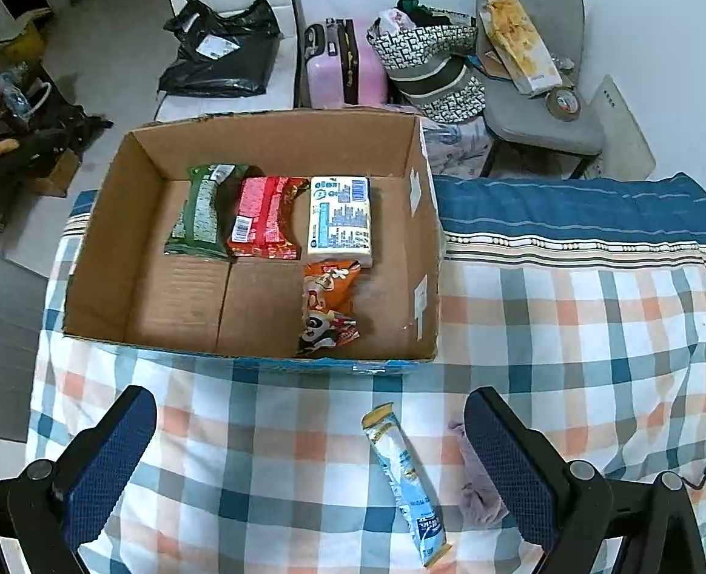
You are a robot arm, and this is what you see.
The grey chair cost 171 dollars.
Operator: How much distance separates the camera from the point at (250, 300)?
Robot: Close to 38.8 cm.
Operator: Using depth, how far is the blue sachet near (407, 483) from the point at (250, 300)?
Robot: Roughly 24.5 cm in a straight line.
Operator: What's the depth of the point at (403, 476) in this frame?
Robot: 30.9 cm, roughly.
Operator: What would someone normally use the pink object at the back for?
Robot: It looks like a suitcase, which is used for carrying clothes and belongings when travelling.
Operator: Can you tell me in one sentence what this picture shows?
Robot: An open cardboard box with a few colourful packets inside sits on a checked cloth, with a long blue packet lying in front of it.
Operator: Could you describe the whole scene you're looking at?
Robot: An open cardboard box on a checked cloth holds green, red and orange packets and a white and blue pack, while a long blue packet and a greyish-purple cloth lie outside it. Two black gripper fingers with dark blue pads reach in from the bottom corners. Behind the box are a pink suitcase, a black plastic bag, a patterned bag and a grey chair with things on it.
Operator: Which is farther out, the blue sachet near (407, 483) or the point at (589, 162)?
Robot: Farther: the point at (589, 162)
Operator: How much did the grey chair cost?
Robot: The grey chair cost 171 dollars.
